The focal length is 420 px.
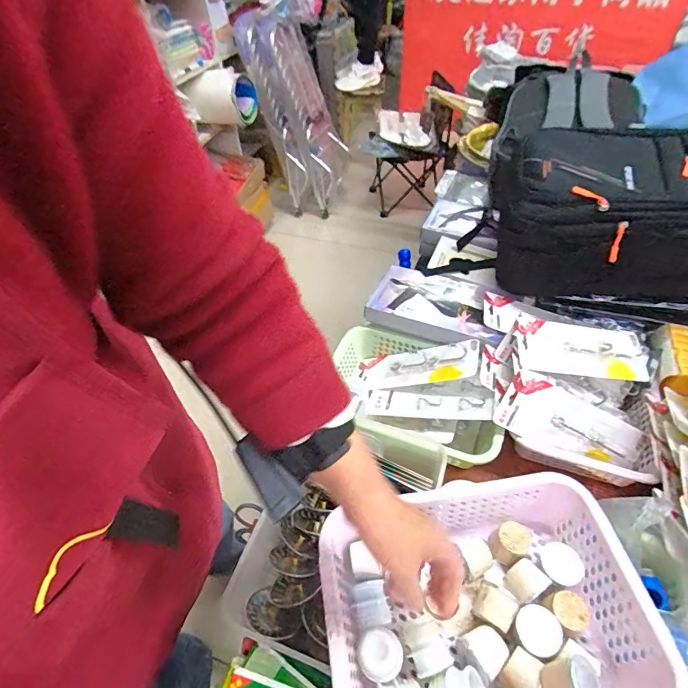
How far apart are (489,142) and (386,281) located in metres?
0.790

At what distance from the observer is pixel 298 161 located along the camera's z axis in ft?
6.900

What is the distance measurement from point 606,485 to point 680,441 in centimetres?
13.1

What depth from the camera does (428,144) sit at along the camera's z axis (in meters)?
2.059

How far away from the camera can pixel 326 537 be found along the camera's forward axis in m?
0.443

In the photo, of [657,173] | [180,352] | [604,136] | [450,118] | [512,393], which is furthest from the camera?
[450,118]

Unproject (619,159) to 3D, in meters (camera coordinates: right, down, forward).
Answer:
(0.498, -0.334, 0.765)

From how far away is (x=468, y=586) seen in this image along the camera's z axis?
47.9cm

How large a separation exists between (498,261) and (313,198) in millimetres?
1514

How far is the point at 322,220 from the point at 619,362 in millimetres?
1772

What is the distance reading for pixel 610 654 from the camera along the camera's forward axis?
1.428 feet

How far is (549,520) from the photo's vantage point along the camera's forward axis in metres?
0.508

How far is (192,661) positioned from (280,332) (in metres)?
0.824

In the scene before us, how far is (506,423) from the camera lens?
25.26 inches

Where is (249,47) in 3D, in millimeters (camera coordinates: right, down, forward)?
(-415, -1302, 1861)

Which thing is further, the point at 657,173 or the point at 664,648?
the point at 657,173

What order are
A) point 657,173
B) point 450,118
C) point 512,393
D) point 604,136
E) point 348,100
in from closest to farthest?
point 512,393 → point 657,173 → point 604,136 → point 450,118 → point 348,100

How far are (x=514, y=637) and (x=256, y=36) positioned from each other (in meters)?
2.244

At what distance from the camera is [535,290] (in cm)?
88.7

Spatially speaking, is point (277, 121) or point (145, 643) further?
point (277, 121)

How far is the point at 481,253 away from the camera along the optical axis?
3.128ft

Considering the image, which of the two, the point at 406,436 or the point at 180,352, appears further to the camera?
the point at 406,436

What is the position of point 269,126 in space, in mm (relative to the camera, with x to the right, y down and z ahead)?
(-356, -1040, 2026)
